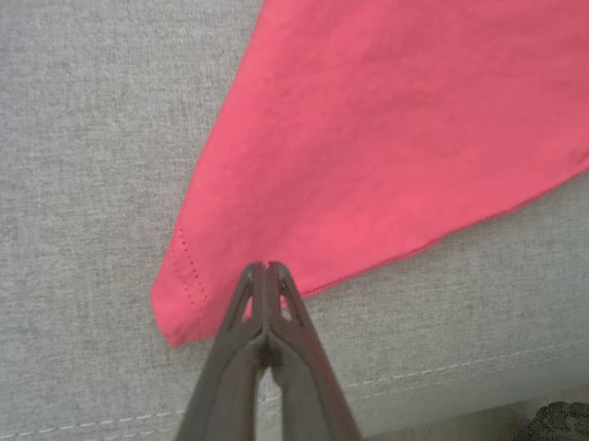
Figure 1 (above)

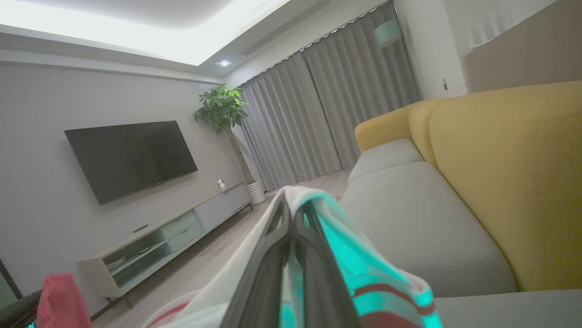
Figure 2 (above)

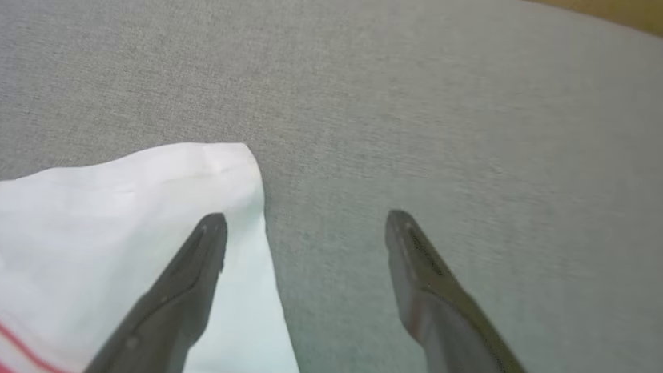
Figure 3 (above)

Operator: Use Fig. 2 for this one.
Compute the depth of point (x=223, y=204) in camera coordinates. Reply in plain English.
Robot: Maybe 2986 mm.
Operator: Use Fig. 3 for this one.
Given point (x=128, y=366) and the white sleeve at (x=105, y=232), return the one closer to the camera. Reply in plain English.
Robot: It's point (x=128, y=366).
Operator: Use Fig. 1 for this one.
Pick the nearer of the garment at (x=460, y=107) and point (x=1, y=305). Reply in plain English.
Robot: point (x=1, y=305)
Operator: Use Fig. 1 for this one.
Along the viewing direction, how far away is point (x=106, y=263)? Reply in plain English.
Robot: About 120 mm from the camera.
